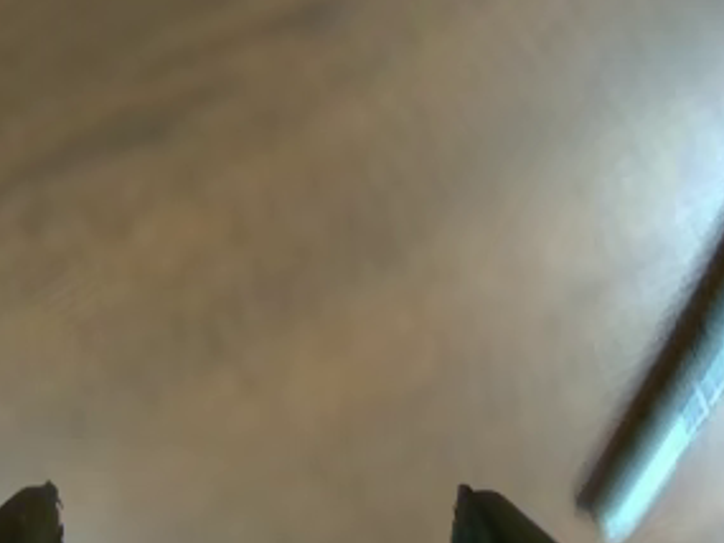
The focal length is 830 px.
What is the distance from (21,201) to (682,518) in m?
0.215

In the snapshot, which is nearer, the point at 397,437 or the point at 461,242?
the point at 461,242

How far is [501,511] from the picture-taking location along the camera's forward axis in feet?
0.288

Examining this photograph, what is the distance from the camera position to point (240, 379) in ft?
0.777

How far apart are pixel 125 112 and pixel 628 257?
13.9 cm

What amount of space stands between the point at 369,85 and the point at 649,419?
127mm

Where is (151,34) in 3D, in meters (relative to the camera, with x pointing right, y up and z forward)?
(-0.053, 0.060, 0.200)

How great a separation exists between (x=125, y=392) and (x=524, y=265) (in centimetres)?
11.8

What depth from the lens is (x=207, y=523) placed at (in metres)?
0.253

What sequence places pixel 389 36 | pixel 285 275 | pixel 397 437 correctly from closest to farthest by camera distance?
1. pixel 389 36
2. pixel 285 275
3. pixel 397 437

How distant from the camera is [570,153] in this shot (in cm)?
22.0

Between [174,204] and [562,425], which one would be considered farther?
[562,425]

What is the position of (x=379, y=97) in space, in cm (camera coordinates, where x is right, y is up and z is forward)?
(0.4, 4.5, 21.1)

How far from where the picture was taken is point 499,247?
0.228m

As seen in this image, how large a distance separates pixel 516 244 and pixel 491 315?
22 mm

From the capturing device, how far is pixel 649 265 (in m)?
0.233

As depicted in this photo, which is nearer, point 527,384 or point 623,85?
point 623,85

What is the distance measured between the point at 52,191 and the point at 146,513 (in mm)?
105

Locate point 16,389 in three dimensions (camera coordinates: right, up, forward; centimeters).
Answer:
(-10.1, -3.5, 23.2)

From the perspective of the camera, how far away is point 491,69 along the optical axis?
211 millimetres

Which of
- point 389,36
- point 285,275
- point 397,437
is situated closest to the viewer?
point 389,36

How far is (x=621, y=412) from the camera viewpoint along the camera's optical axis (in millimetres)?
249

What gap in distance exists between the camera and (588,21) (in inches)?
8.19
